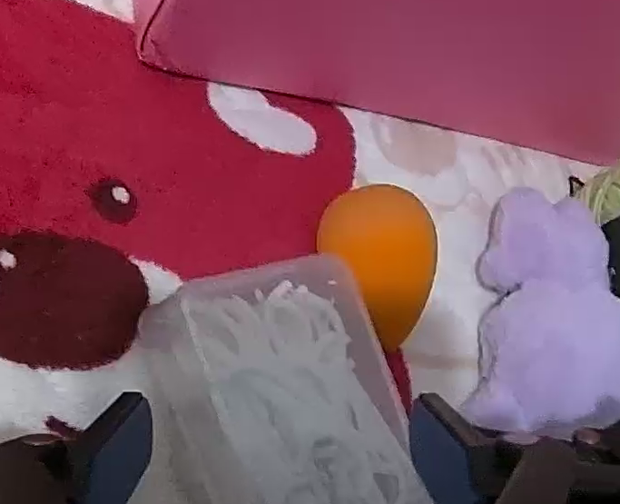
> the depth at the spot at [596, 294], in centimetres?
Depth: 24 cm.
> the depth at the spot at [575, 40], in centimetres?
Depth: 23 cm.
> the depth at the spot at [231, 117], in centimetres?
Depth: 23 cm.
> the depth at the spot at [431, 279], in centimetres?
Depth: 21 cm.
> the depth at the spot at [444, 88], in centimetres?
Depth: 25 cm.
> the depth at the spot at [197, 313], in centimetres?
Depth: 16 cm.
